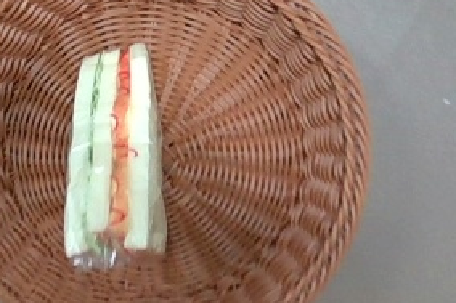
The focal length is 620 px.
[request] how wide would u say the sandwich at (114,159) is
Use mm.
[reply] 56
[request] Hey, which is nearer the camera, the sandwich at (114,159) or the basket at (289,191)?
[reply] sandwich
[request] Estimate how far the sandwich at (114,159) lies from the basket at (289,191) in the physical scene. Use mm.
[reply] 143
